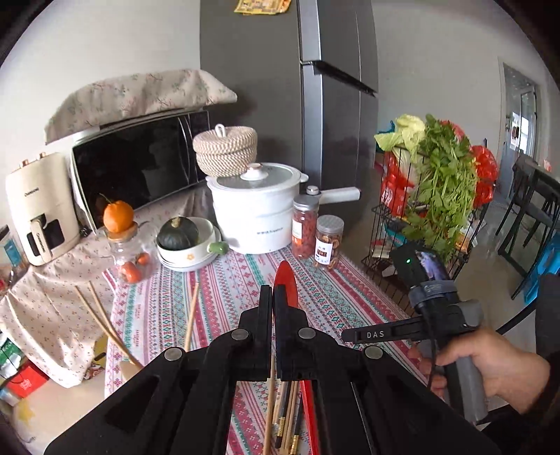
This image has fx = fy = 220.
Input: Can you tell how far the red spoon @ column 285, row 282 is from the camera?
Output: 13.4 cm.
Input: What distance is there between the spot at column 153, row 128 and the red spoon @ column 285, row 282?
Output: 61.4 cm.
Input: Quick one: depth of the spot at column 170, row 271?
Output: 50.4 cm.
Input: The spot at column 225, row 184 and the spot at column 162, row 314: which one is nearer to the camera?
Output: The spot at column 162, row 314.
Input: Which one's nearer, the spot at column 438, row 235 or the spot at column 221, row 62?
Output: The spot at column 438, row 235.
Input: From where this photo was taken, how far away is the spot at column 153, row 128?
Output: 49.8 cm.
